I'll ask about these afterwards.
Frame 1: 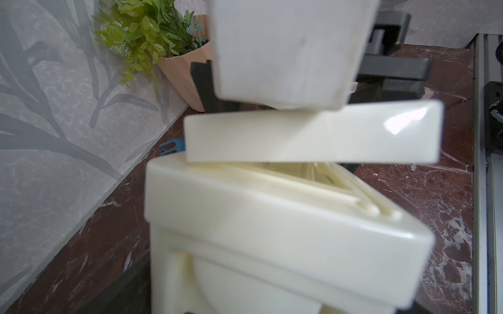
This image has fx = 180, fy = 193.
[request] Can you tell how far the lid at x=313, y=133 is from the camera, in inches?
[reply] 2 inches.
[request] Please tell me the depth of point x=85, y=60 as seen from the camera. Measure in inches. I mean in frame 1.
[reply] 15 inches.
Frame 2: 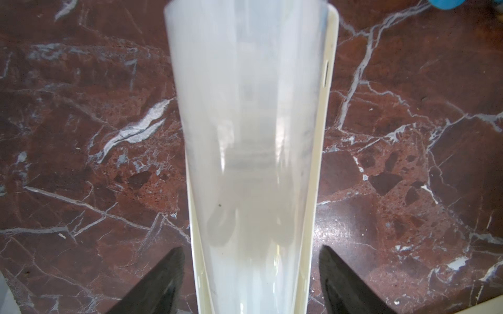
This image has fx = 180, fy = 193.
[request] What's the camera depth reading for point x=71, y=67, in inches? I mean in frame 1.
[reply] 14 inches.
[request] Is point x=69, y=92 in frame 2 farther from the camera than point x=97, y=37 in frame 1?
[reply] No.
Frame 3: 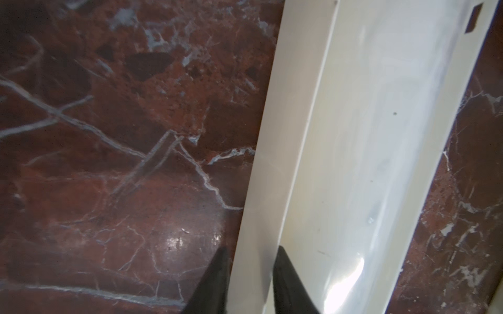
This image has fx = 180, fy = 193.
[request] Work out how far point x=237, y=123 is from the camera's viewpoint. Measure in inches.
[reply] 5 inches.
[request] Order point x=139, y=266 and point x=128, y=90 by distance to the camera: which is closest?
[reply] Point x=128, y=90.
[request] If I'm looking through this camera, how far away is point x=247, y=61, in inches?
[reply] 5 inches.
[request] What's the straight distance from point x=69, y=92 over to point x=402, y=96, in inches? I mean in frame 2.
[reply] 12 inches.
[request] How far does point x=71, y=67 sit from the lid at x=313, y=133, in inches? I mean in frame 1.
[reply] 21 inches.
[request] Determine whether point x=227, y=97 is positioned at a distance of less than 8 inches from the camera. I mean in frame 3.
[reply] Yes.
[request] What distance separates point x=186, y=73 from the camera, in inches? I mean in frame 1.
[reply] 17 inches.
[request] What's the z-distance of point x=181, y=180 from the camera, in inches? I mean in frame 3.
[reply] 5 inches.
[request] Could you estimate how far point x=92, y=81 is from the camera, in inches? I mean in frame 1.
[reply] 16 inches.
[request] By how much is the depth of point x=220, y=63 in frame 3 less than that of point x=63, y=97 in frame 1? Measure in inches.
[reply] 10 inches.
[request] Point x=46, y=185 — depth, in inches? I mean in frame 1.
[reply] 15 inches.
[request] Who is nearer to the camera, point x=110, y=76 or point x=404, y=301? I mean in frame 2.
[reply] Point x=110, y=76.
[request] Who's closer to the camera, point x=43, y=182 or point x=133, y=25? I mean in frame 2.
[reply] Point x=133, y=25.
